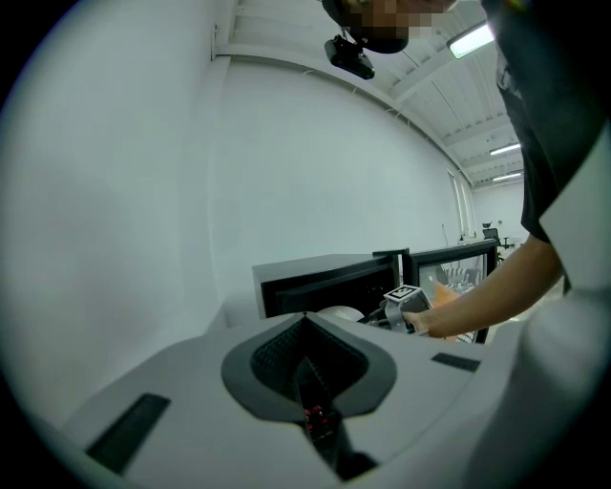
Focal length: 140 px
Tell me the distance from the camera to point column 414, row 256. (Unit: centimetres) A rough figure will do. -> 32
camera to point column 365, row 319 distance pls
(Unit: centimetres) A rough figure will do. -> 29
Estimate the camera's range to point column 335, row 180. (Unit: centimetres) A rough figure will do. -> 92
distance camera point column 290, row 214
(Unit: centimetres) A rough figure will do. -> 81
